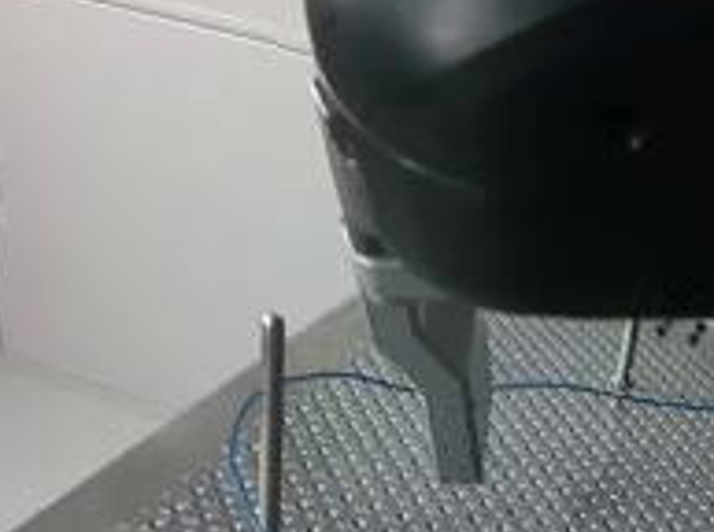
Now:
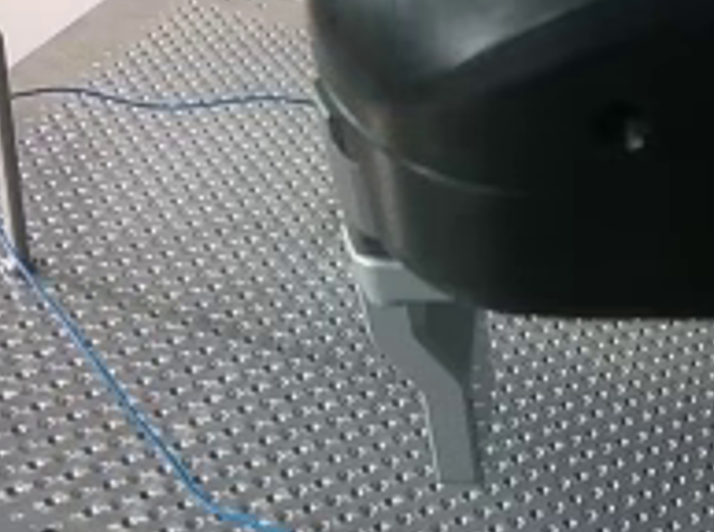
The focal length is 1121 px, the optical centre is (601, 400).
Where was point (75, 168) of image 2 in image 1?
[333, 448]
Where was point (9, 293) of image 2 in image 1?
out of view
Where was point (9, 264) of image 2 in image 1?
out of view
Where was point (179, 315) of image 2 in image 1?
out of view
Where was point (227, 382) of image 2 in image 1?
out of view
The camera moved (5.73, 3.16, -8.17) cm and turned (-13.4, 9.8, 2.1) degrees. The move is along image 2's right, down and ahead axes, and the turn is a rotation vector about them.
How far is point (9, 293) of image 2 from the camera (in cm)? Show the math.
In image 1: out of view, so can't triangulate
Depth ≈ 68.2 cm
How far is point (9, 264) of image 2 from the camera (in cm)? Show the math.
In image 1: out of view, so can't triangulate
Depth ≈ 70.2 cm
